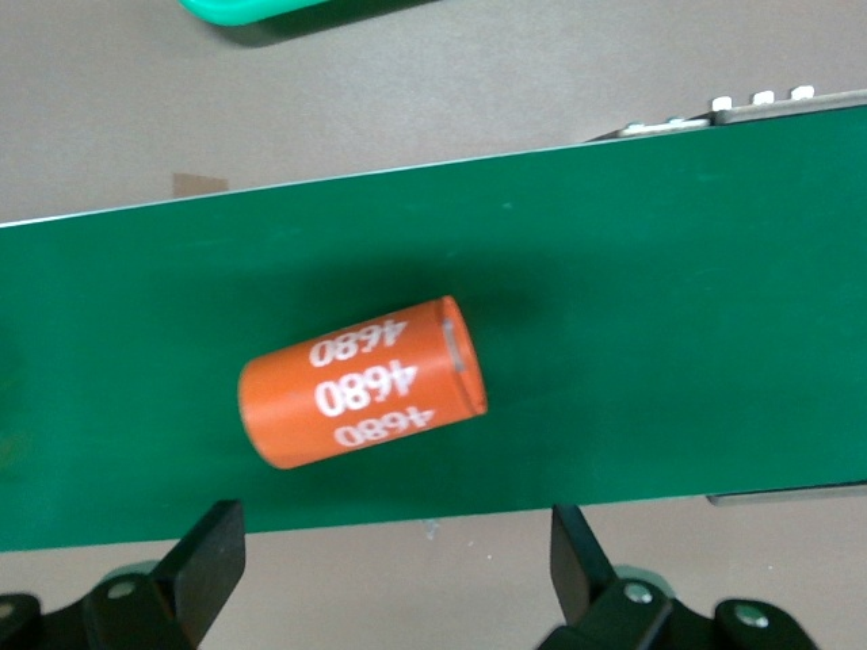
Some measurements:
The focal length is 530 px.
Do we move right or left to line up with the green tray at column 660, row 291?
Right, I think.
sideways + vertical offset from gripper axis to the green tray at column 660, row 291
Move 9.8 cm right and 6.8 cm up.
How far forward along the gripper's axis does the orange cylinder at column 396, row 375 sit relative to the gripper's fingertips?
That'd be 1.3 cm.
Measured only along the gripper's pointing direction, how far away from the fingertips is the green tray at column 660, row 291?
4.7 cm or so.
